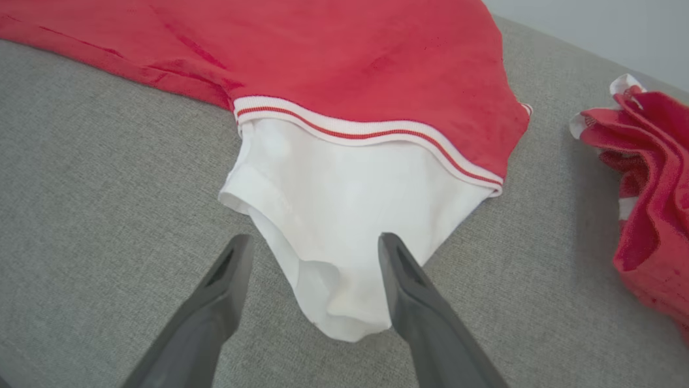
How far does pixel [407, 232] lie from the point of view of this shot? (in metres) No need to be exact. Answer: 0.15 metres
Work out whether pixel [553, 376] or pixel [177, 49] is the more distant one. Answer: pixel [177, 49]
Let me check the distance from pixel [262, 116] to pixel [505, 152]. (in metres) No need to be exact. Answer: 0.14 metres
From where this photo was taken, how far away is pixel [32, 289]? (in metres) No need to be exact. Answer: 0.14 metres
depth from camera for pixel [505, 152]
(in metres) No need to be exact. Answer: 0.20 metres
